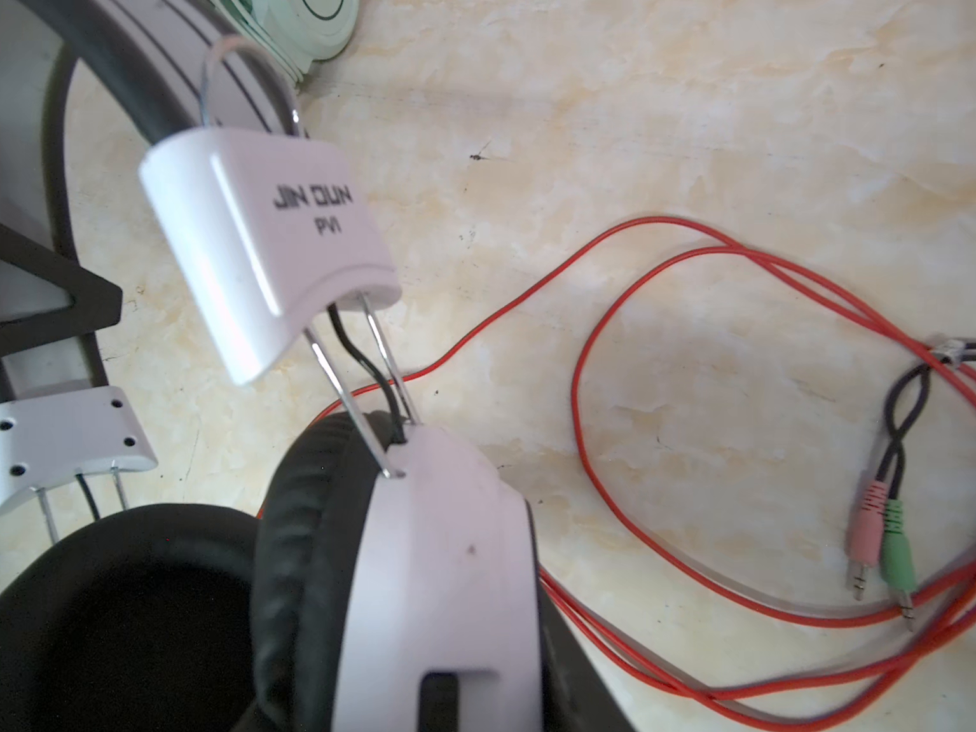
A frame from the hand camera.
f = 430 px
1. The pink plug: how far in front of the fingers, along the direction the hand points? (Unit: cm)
7.5
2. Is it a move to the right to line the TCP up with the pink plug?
Yes.
